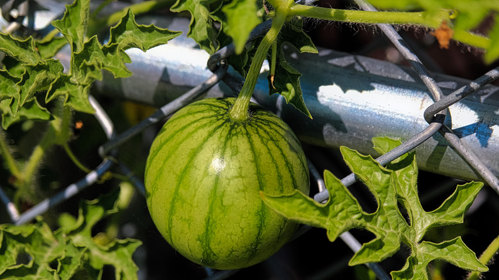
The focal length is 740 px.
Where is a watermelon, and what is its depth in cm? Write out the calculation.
Pixel: (222, 183)
Edge pixels: (217, 268), (229, 98)
Size in the image = √((229 - 217)² + (268 - 98)²) = 170 px
Actual size ≈ 6.6 cm
Depth = focal length · actual size / size in the image = 740 · 6.6 / 170 = 28.7 cm
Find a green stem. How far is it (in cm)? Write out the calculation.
Pixel: (391, 19)
Edge pixels: (291, 7), (489, 38)
Size in the image = √((489 - 291)² + (38 - 7)²) = 200 px
Actual size ≈ 7.3 cm
Depth = focal length · actual size / size in the image = 740 · 7.3 / 200 = 27.0 cm
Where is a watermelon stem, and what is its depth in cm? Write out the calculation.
Pixel: (256, 67)
Edge pixels: (234, 121), (292, 2)
Size in the image = √((292 - 234)² + (121 - 2)²) = 132 px
Actual size ≈ 5.0 cm
Depth = focal length · actual size / size in the image = 740 · 5.0 / 132 = 28.0 cm
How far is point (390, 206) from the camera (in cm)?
27.0
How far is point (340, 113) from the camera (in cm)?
29.7
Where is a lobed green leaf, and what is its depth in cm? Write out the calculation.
Pixel: (286, 70)
Edge pixels: (290, 103), (293, 20)
Size in the image = √((293 - 290)² + (103 - 20)²) = 83 px
Actual size ≈ 3.3 cm
Depth = focal length · actual size / size in the image = 740 · 3.3 / 83 = 29.4 cm
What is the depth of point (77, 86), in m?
0.29
